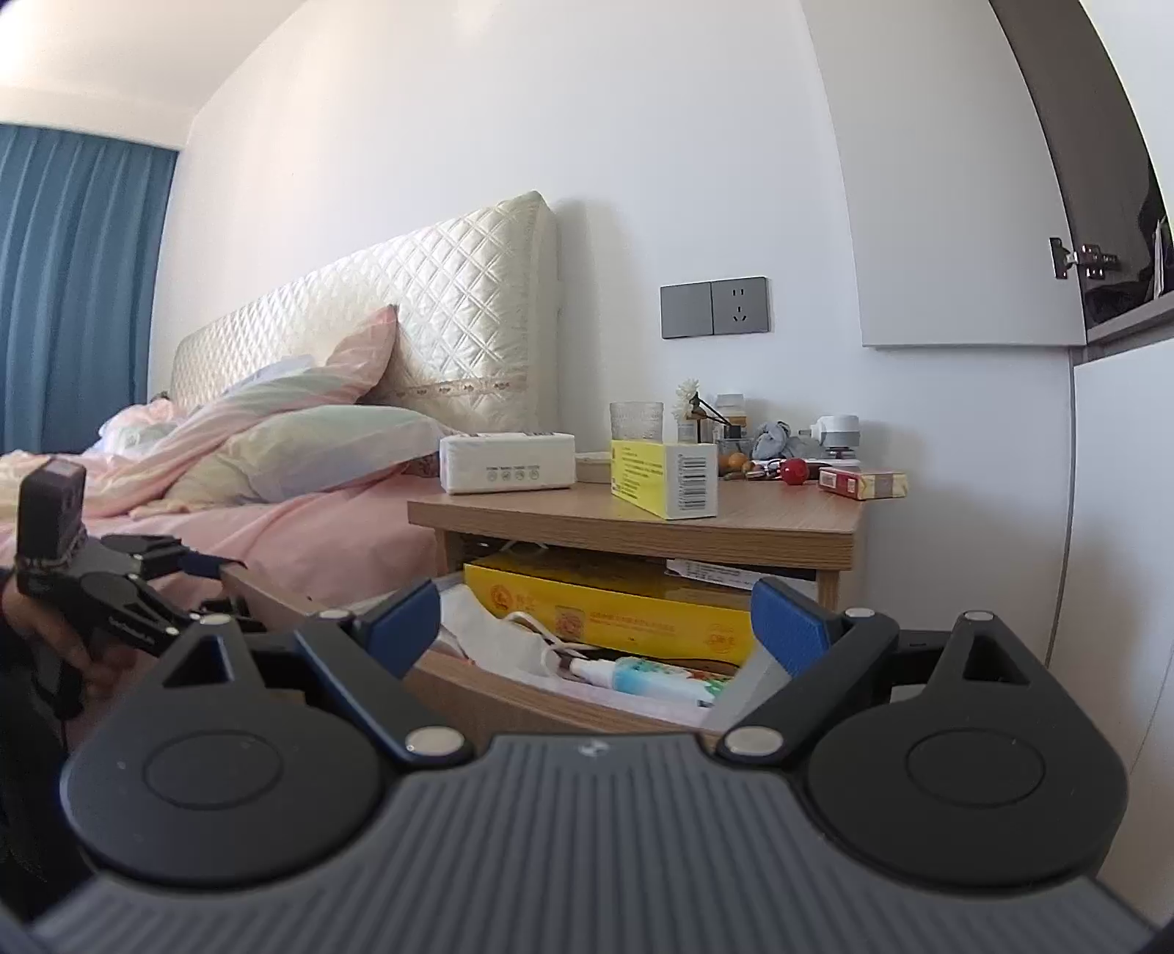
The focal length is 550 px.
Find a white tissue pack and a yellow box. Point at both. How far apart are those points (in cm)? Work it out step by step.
White tissue pack: pixel (475, 461), depth ~ 54.1 cm
Yellow box: pixel (670, 481), depth ~ 37.5 cm
Offset in the image plane ~ 17.3 cm
Depth offset = 54.1 - 37.5 = 16.6 cm
Straight-line distance = sqrt(offset in the image plane**2 + depth offset**2) = sqrt(17.3**2 + 16.6**2) = 24.0 cm
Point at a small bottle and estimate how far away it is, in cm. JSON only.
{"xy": [637, 677], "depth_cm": 35.9}
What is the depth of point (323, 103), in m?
1.328
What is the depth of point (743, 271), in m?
0.786
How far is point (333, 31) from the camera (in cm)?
133.3
